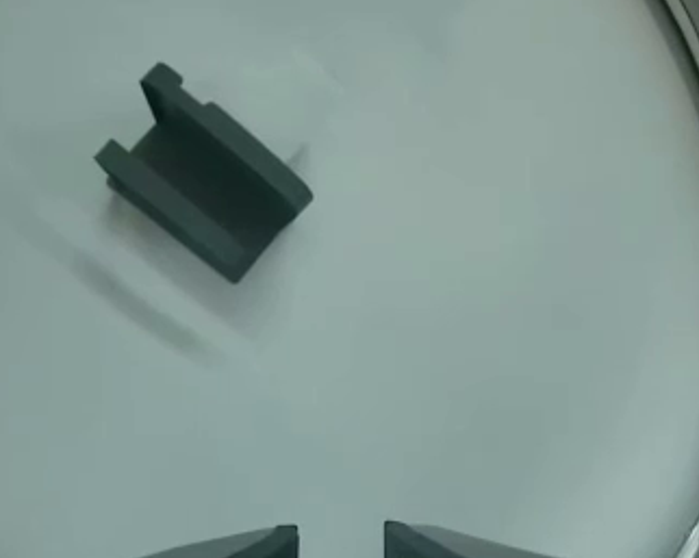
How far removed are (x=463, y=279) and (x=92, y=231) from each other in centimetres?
43.1

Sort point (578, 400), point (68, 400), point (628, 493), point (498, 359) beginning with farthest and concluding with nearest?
1. point (628, 493)
2. point (578, 400)
3. point (498, 359)
4. point (68, 400)

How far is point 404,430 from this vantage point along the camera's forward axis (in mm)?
405

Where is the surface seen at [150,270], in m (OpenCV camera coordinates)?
(-0.194, -0.016, 0.300)

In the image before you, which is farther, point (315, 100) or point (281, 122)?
point (315, 100)

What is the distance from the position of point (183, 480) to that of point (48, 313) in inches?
9.16

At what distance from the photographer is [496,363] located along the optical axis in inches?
18.14

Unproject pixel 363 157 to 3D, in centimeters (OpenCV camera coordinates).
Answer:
(1.6, -13.9, 38.2)

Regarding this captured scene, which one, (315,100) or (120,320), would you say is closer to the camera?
(120,320)

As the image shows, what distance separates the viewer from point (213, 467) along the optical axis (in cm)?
31.2

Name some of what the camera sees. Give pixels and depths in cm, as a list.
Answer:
- black bracket (209,174): 27.9 cm

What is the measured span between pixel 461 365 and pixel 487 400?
0.280 feet

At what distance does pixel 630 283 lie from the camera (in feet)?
2.006

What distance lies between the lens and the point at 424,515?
0.425 meters

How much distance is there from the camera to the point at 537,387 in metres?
0.502

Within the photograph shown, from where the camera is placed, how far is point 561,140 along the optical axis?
20.04 inches

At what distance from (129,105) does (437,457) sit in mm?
580

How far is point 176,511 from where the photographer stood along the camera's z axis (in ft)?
0.956
